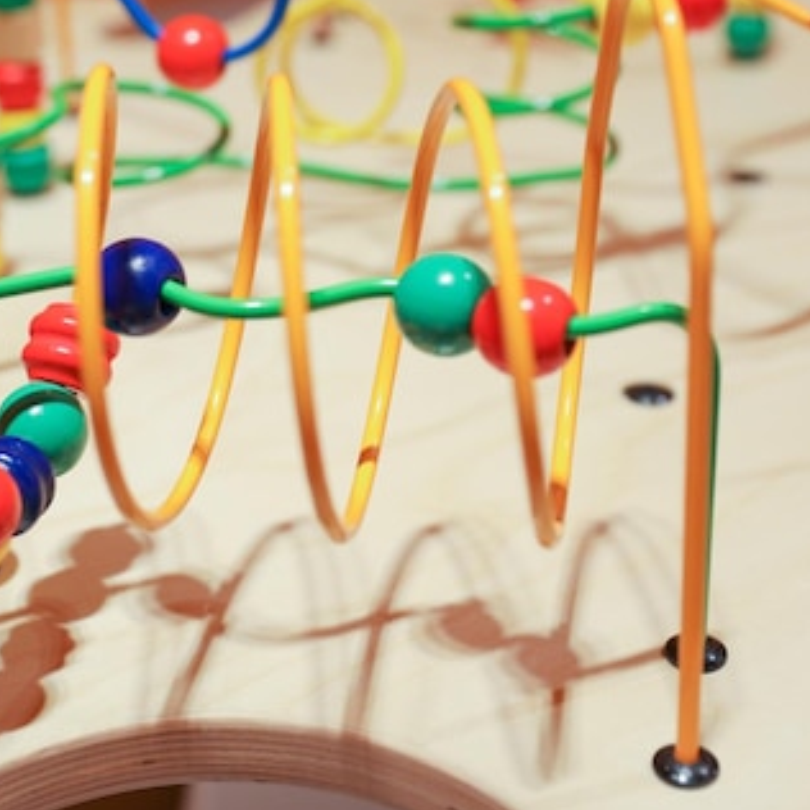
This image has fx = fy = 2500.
### If you measured straight from the green bead at (439, 303) to the red ball at (539, 319) with a ruler, what would you get? (Unit: meters)
0.027

### Could you estimate how far the blue bead at (139, 285) is from the camera? (Unit: meters)
0.721

### From where the camera sits, does the red ball at (539, 319) lie nearer than the spot at pixel (647, 575)? Write 1 for yes and 0 for no.
1

### What's the depth to the green bead at (439, 303)? (Unit: meters)
0.674

### What depth would a depth sensor at the camera report for the spot at pixel (262, 460)? (Unit: meters)
0.867

### How far into the scene is the spot at pixel (408, 490), counting from the camera? (Unit: meters)
0.844

### Roughly how far is the spot at pixel (424, 544) from the blue bead at (139, 285) in the actual scene? (Unit: meters)
0.155

